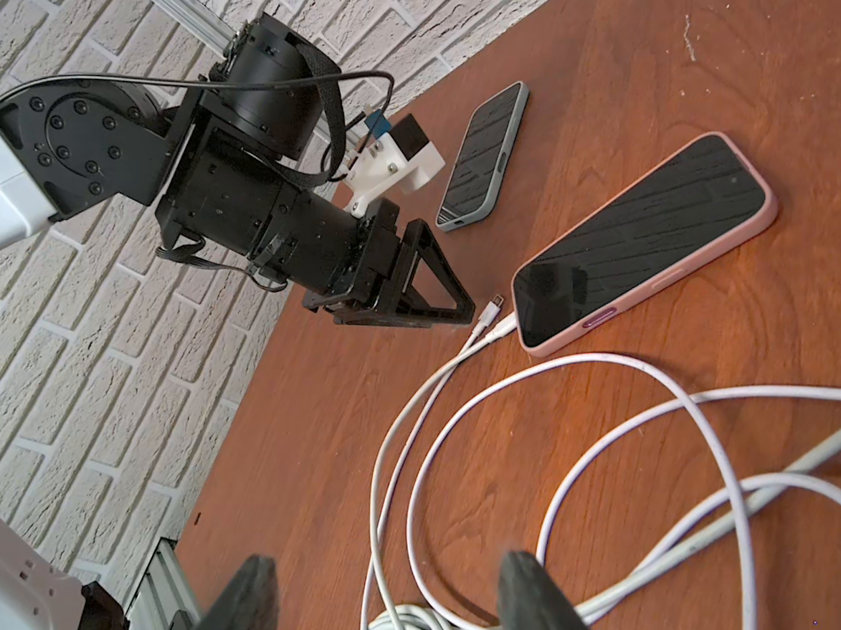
<question>From the end effector's own viewpoint, up or down to point at the pink-cased phone?</question>
<answer>Up</answer>
<question>So is the pink-cased phone left of the fingers, or right of them?</question>
<answer>Right</answer>
<question>Distance from the jaw tips to the pink-cased phone along the approach axis?</question>
<answer>17.0cm</answer>
